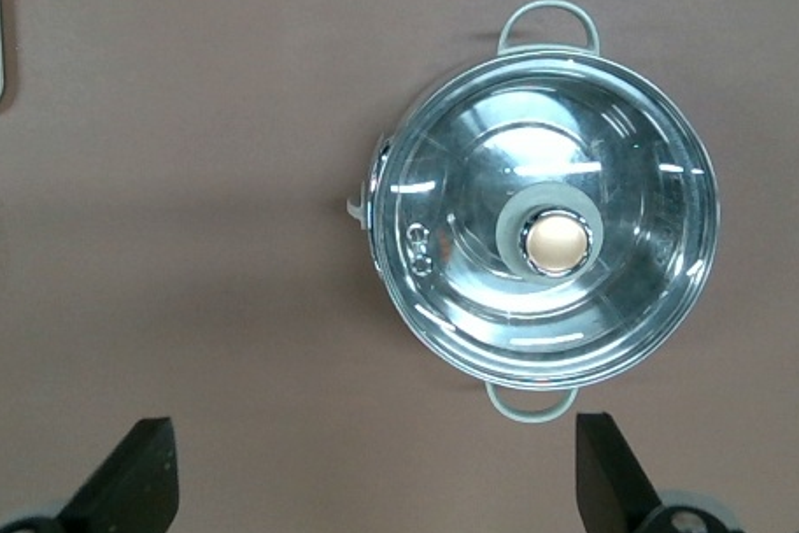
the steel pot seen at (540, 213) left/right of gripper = Right.
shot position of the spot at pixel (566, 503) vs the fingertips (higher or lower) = Lower.
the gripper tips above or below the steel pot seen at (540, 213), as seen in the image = Below.
